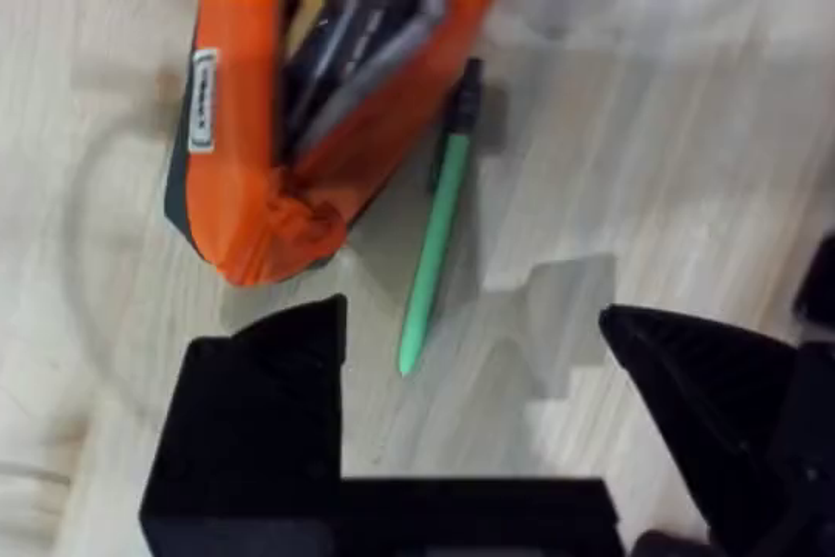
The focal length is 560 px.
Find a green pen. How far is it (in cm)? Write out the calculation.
Position in the image: (464, 105)
Endpoints: (410, 371), (473, 59)
Span in pixels = √((473 − 410)² + (371 − 59)²) = 318 px
Real span ≈ 14.7 cm
Distance from the camera = focal length × real span / span in pixels = 560 × 14.7 / 318 = 25.9 cm
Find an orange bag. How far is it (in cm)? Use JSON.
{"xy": [265, 201], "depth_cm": 17.5}
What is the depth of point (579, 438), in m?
0.289
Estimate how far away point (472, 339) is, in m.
0.277
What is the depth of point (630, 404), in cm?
28.8
